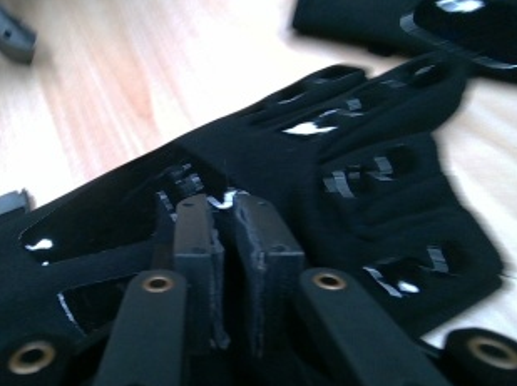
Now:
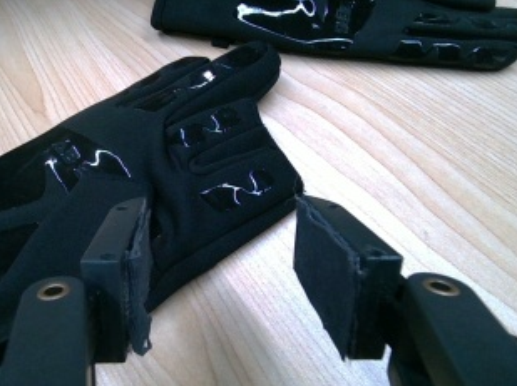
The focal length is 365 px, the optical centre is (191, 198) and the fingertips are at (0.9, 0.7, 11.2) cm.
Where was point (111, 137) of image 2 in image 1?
[243, 169]
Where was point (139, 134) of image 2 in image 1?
[283, 170]
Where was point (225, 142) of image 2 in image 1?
[397, 195]
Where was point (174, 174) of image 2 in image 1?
[332, 235]
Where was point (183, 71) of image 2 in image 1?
[337, 86]
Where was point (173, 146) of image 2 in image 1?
[329, 193]
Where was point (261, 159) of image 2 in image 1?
[448, 225]
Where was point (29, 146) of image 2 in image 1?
[137, 165]
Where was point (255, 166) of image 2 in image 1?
[440, 234]
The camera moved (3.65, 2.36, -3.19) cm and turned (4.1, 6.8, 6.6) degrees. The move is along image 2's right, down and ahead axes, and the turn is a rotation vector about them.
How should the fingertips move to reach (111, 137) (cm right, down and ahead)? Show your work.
In image 1: (243, 169)
Lens distortion: small
With the camera's turn undone = (243, 169) rotated by (-4.1, -6.8, -6.6) degrees = (197, 192)
Parallax in x = 197 − 111 = 86 px
Pixels from centre = 197 − 191 = 6 px
Depth = (focal length × move right − pixels from centre × move ahead) ÷ parallax = (365 × 3.65 − 6 × (-3.19)) ÷ 86 = (1332.25 − (-19.14)) ÷ 86 = 1351.39 ÷ 86 = 15.7 cm
Right of the camera = (x − centre x) × depth ÷ focal length = (111 − 191) × 15.7 ÷ 365 = -3.4 cm
Down from the camera = (y − centre y) × depth ÷ focal length = (137 − 198) × 15.7 ÷ 365 = -2.6 cm
From the fingertips = (right, down, depth) − fingertips = (-3.4, -2.6, 15.7) − (0.9, 0.7, 11.2) = (-4.3, -3.3, 4.5) cm
Would the fingertips close on that exact spot? no
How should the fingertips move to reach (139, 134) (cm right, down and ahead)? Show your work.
In image 1: (283, 170)
Lens distortion: small
With the camera's turn undone = (283, 170) rotated by (-4.1, -6.8, -6.6) degrees = (236, 189)
Parallax in x = 236 − 139 = 97 px
Pixels from centre = 236 − 191 = 45 px
Depth = (focal length × move right − pixels from centre × move ahead) ÷ parallax = (365 × 3.65 − 45 × (-3.19)) ÷ 97 = (1332.25 − (-143.55)) ÷ 97 = 1475.8 ÷ 97 = 15.2 cm
Right of the camera = (x − centre x) × depth ÷ focal length = (139 − 191) × 15.2 ÷ 365 = -2.2 cm
Down from the camera = (y − centre y) × depth ÷ focal length = (134 − 198) × 15.2 ÷ 365 = -2.7 cm
From the fingertips = (right, down, depth) − fingertips = (-2.2, -2.7, 15.2) − (0.9, 0.7, 11.2) = (-3.1, -3.4, 4.0) cm
Would the fingertips close on that exact spot? no
